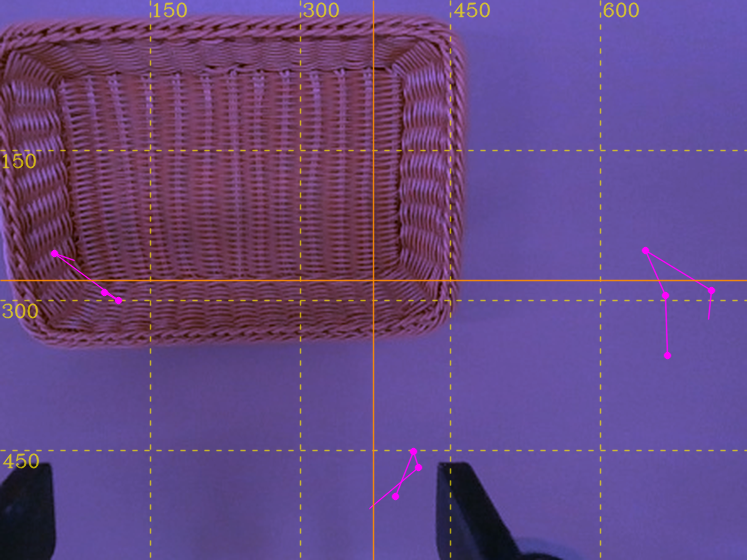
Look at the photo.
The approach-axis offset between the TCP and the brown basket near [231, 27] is 30 cm.
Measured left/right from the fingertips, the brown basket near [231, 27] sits 3 cm left.
